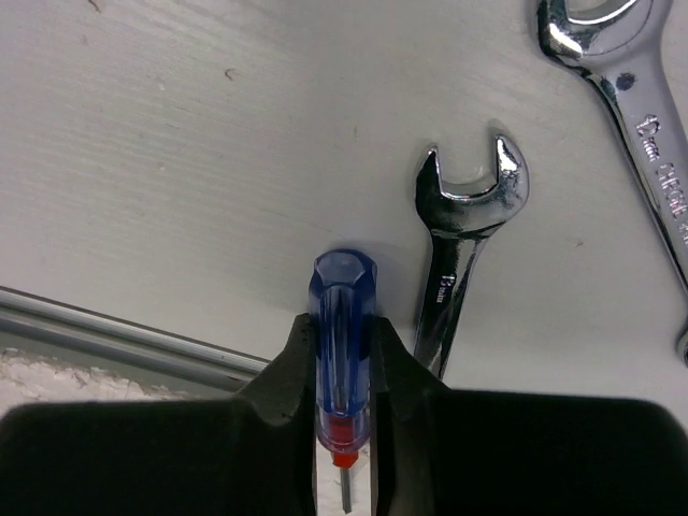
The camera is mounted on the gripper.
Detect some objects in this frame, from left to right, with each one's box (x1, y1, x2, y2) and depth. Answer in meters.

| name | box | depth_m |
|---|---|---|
| silver wrench | [414, 134, 529, 378] | 0.115 |
| silver wrench | [538, 0, 688, 293] | 0.086 |

